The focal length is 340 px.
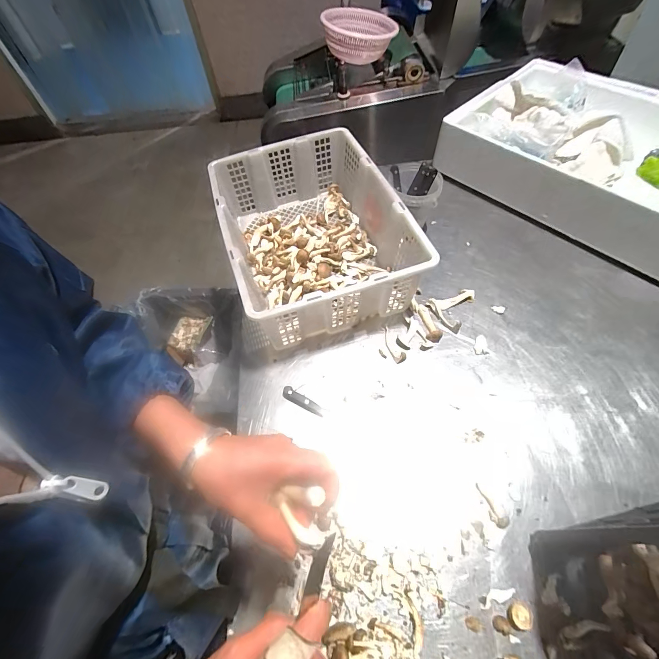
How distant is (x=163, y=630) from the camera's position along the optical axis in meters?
0.342

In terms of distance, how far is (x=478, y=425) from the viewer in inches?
24.85

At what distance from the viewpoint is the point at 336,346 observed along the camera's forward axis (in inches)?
28.21

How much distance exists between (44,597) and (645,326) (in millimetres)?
1006

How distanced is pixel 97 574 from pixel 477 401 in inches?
23.61

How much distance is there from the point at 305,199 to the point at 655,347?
2.801ft

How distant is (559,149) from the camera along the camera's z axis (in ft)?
3.152

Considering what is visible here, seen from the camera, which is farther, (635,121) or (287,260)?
(635,121)

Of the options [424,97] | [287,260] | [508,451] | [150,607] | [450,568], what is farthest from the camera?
[424,97]

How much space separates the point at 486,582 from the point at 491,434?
0.695ft

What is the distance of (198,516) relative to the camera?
1.374 ft

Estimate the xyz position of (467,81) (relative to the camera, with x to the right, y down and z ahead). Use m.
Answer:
(0.571, -1.039, 1.418)

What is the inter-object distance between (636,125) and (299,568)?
1396 mm

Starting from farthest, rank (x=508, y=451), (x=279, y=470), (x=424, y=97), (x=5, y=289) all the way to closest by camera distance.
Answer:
(x=424, y=97), (x=508, y=451), (x=279, y=470), (x=5, y=289)

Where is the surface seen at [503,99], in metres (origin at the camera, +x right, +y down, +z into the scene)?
(0.485, -0.652, 0.967)

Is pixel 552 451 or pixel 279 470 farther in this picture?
pixel 552 451

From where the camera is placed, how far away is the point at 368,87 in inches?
54.85

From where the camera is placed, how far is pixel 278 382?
2.222 feet

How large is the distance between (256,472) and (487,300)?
0.662 metres

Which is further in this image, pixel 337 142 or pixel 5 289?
pixel 337 142

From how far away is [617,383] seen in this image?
685 mm

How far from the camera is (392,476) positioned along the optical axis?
1.942 ft

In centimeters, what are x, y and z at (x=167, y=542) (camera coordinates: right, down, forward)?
(-16.6, 21.3, 34.8)
